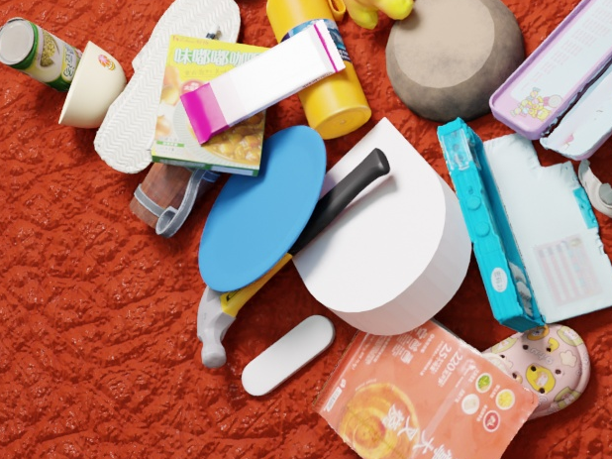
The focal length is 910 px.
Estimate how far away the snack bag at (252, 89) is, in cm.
108.1
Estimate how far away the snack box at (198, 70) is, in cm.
112.5
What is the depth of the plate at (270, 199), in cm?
108.9
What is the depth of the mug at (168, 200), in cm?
115.3
